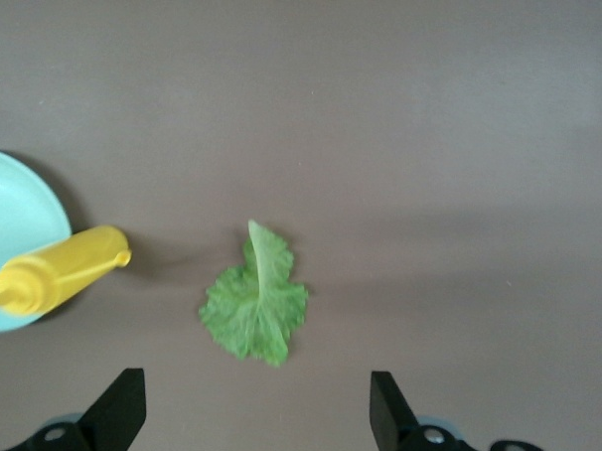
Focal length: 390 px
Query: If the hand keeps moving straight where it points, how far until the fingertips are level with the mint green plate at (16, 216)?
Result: The mint green plate: 25.5 cm.
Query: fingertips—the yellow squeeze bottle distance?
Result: It measures 21.0 cm.
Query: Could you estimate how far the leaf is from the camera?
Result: The depth is 42.9 cm.
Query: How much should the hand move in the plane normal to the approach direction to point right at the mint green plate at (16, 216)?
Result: It's 27.6 cm to the left and 5.7 cm up.
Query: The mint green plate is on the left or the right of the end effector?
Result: From what I can see, left.
